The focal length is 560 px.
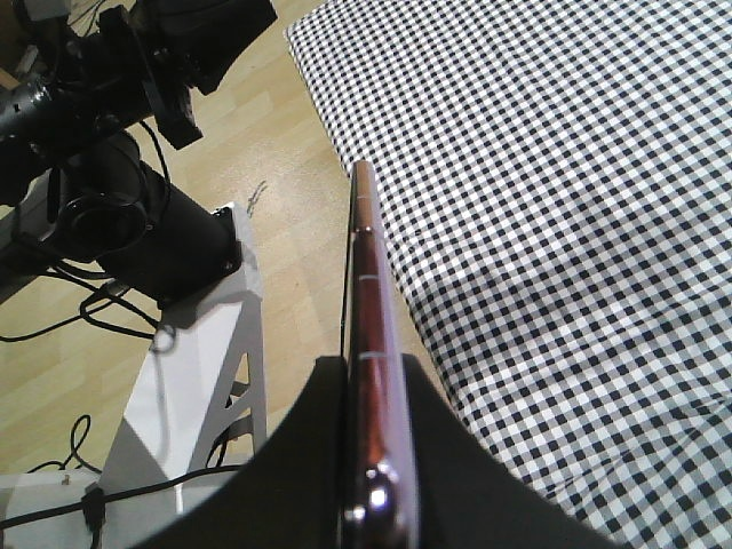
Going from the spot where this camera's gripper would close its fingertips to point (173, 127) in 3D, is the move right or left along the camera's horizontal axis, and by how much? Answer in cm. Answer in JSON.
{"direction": "left", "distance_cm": 13.9}

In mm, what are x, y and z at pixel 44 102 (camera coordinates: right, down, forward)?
(-211, -99, 371)

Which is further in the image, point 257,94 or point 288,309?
point 257,94

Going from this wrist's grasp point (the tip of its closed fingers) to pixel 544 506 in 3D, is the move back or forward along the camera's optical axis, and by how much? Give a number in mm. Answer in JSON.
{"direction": "back", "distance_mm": 52}

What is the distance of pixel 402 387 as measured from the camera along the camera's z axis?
0.323 ft

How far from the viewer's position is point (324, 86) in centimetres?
103.3

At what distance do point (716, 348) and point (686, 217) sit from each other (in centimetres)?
16.1

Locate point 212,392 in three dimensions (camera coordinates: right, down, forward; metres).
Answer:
(-0.145, 0.130, 0.530)

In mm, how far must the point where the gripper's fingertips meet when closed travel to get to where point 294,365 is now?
1325

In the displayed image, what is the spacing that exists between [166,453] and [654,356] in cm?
50.5

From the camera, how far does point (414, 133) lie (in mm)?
885

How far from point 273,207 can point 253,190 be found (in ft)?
0.403

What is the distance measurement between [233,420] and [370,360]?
50.0 cm

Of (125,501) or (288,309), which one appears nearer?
(125,501)

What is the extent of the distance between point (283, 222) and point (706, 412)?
1.275m

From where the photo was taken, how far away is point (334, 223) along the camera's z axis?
5.168 feet

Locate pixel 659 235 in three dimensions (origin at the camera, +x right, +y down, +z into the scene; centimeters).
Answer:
(34.1, -2.3, 66.6)

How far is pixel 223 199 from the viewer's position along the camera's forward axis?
5.950 feet

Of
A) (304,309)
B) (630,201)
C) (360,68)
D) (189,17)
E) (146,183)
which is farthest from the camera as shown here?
(304,309)

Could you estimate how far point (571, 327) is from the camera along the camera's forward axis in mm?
648

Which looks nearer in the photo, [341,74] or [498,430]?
[498,430]

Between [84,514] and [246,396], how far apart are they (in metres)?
0.197

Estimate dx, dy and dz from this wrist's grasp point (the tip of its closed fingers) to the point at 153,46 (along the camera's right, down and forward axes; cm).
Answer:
(-13.9, -16.5, 24.9)

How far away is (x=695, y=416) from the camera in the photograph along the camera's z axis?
534mm

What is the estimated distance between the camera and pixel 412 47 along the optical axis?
38.86 inches

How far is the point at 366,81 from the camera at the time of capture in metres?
0.990

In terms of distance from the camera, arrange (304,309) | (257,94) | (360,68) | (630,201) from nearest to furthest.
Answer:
(630,201), (360,68), (304,309), (257,94)
